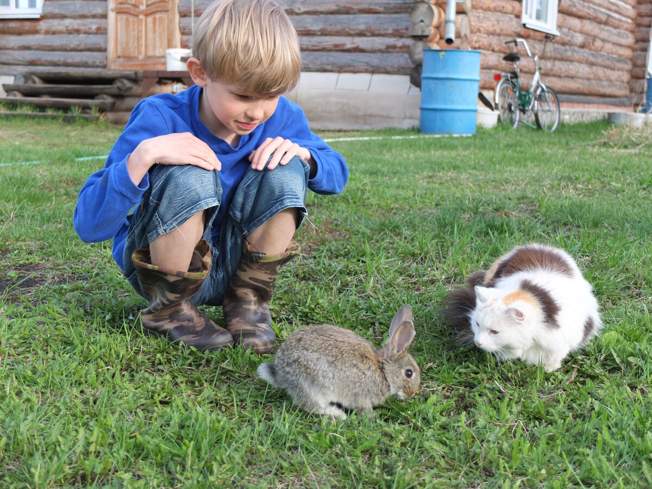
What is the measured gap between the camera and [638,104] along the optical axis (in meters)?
15.9

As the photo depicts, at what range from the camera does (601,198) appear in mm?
4188

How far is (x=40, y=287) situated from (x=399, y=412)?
180 cm

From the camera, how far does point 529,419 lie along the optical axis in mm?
1864

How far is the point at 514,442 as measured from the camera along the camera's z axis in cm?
166

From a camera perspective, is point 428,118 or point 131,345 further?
point 428,118

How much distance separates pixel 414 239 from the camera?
332 centimetres

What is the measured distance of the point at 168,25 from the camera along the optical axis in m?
11.2

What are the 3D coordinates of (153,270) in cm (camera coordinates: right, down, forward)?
(-62, 10, 215)

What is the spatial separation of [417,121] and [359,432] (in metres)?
9.07

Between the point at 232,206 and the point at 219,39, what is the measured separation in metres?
0.62

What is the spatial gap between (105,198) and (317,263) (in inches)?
53.5

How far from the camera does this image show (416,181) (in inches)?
193

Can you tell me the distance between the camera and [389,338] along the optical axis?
2.03 metres

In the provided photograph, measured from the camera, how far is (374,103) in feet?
34.1

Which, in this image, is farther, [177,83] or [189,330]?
[177,83]

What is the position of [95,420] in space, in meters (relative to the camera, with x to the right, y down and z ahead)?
(-0.66, 0.51, 1.71)

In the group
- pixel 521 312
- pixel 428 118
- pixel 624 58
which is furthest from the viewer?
pixel 624 58

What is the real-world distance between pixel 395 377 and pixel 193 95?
1.33 meters

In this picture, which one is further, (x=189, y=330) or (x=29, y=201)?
(x=29, y=201)

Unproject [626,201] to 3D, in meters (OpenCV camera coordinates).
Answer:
(2.06, -0.29, 4.07)

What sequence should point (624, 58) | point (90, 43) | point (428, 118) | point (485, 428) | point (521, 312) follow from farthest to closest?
point (624, 58) > point (90, 43) > point (428, 118) > point (521, 312) > point (485, 428)

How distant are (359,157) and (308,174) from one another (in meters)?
3.98
